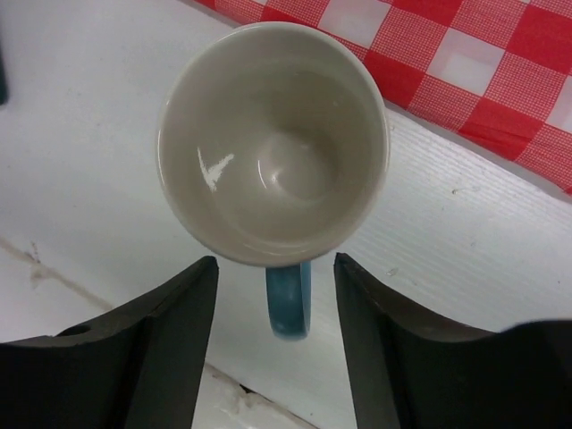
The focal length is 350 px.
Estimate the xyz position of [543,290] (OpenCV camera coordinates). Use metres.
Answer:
(0.148, 0.042, 0.201)

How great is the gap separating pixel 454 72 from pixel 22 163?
284mm

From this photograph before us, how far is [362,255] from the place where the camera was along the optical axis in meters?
0.21

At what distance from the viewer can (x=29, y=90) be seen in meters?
0.24

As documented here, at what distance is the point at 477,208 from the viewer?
0.20 metres

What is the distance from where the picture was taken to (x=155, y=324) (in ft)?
0.27

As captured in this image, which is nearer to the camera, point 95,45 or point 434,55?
point 434,55

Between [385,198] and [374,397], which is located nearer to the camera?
[374,397]

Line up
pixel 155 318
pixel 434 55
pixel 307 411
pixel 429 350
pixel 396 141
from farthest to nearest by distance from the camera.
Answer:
pixel 307 411 > pixel 396 141 > pixel 434 55 > pixel 155 318 > pixel 429 350

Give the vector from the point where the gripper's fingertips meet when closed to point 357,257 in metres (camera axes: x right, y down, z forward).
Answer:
(0.048, 0.006, 0.067)

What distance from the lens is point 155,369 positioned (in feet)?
0.27

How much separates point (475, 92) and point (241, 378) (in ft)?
0.72

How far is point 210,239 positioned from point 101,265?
0.16 metres

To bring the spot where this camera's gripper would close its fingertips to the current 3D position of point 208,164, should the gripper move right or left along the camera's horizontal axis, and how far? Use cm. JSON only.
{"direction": "left", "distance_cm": 2.7}

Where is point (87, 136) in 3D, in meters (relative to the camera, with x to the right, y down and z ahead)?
(-0.136, -0.055, 0.237)

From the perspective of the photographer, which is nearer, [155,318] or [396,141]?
[155,318]

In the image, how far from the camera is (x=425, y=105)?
19.2 centimetres

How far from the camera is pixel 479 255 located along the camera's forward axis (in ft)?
0.67

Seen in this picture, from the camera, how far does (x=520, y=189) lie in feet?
0.65

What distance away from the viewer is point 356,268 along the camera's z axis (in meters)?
0.12

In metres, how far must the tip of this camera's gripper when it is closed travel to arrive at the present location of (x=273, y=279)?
0.02

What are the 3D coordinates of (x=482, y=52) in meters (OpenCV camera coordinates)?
(0.102, -0.086, 0.182)

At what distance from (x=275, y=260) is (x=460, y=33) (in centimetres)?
16.0

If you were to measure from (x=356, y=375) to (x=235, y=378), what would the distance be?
151 mm

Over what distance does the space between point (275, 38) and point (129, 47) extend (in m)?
0.15

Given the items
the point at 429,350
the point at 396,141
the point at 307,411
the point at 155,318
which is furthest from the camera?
the point at 307,411

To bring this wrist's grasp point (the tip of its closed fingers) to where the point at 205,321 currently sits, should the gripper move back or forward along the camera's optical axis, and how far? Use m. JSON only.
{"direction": "back", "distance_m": 0.020}
